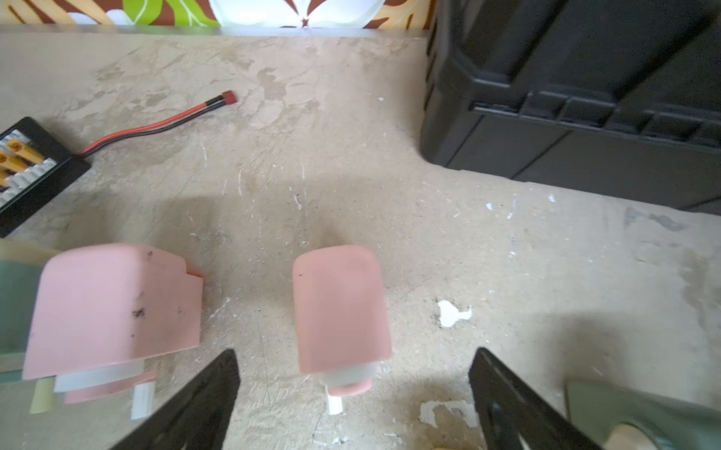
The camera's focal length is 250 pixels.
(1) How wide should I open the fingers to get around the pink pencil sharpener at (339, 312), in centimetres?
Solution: approx. 5.2 cm
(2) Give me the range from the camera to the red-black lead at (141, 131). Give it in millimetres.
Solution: approx. 248 mm
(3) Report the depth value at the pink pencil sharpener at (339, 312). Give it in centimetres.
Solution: approx. 14.1 cm
